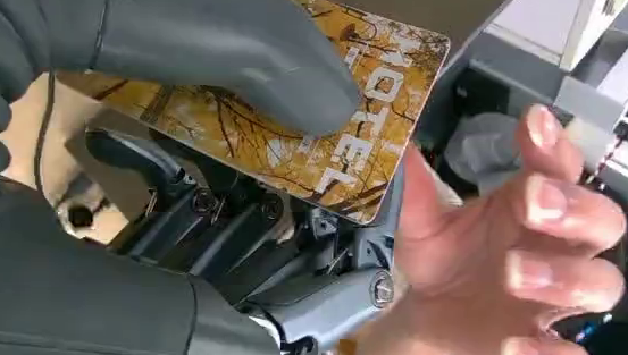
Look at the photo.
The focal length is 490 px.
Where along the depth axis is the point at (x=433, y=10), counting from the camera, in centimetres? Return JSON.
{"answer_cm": 35.1}

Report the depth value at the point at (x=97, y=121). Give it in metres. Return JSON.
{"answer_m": 0.496}

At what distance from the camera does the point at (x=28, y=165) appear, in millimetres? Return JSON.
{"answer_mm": 476}

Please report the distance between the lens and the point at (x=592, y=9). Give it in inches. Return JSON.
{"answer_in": 20.5}

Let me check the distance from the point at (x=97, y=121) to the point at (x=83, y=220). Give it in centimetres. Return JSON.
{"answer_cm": 9.8}

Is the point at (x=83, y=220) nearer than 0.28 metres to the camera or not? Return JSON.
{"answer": false}

